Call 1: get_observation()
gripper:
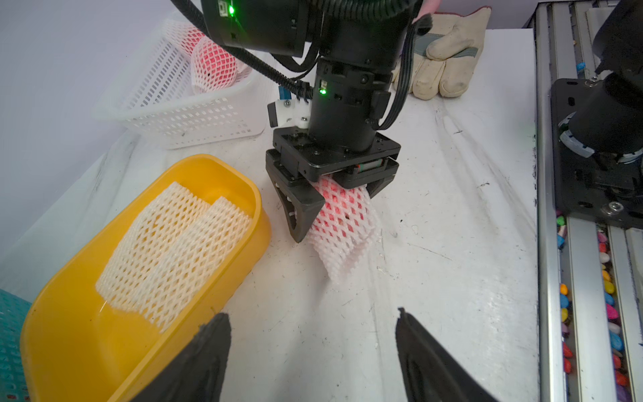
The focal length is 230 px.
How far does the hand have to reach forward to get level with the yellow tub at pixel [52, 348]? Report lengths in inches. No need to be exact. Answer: 3 inches in the pointing direction.
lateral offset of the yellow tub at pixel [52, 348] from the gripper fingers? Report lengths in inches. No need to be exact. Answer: 10 inches left or so.
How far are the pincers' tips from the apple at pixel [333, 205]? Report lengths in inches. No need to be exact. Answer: 4 inches away.
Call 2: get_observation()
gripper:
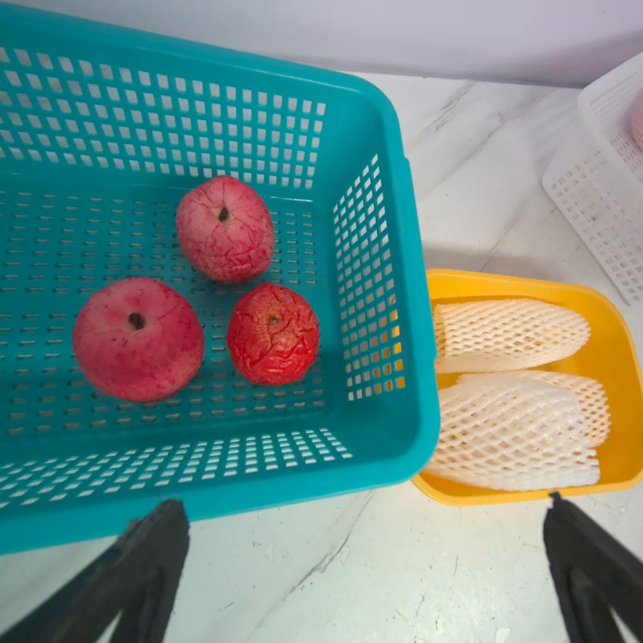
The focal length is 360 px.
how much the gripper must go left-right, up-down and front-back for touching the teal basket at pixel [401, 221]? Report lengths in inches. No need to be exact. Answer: The fingertips need to go 1 inch right, 1 inch up and 7 inches forward.
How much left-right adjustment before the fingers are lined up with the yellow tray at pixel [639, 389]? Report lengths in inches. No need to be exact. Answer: Roughly 9 inches right for the yellow tray at pixel [639, 389].
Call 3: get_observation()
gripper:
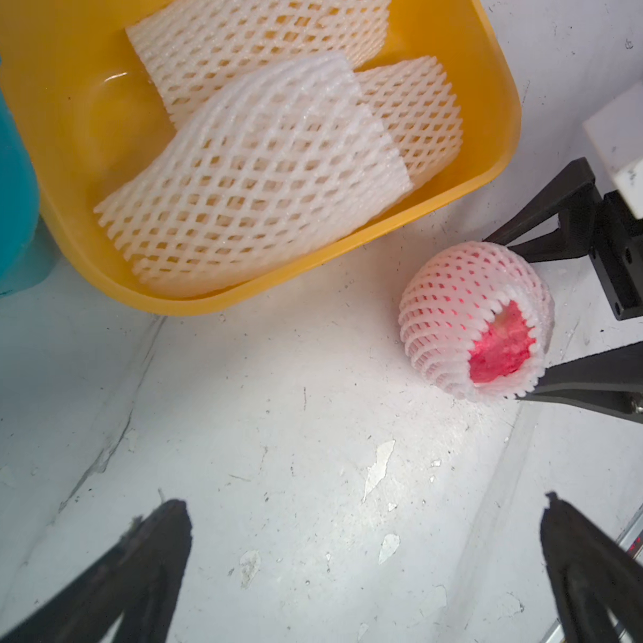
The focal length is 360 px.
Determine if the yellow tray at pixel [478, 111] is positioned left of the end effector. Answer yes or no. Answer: no
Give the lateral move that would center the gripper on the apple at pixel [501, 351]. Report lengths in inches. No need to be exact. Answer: Should be 3 inches right.
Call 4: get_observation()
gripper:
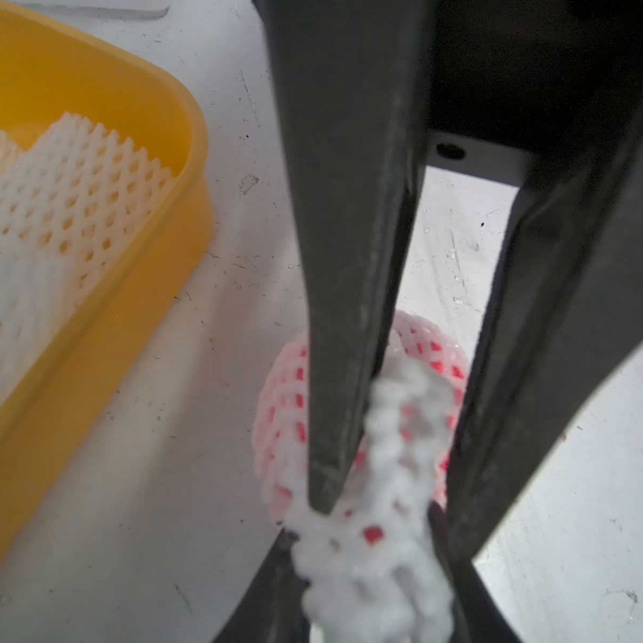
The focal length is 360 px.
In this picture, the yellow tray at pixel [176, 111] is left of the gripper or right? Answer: I'm going with left.
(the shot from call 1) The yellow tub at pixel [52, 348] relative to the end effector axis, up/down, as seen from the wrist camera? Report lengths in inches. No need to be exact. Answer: Around 5 inches down, I think.
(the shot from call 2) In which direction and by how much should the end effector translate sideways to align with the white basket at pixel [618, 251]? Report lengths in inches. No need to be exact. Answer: For the white basket at pixel [618, 251]: 11 inches right.
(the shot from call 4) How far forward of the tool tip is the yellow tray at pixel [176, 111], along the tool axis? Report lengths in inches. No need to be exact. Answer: About 5 inches along the axis.
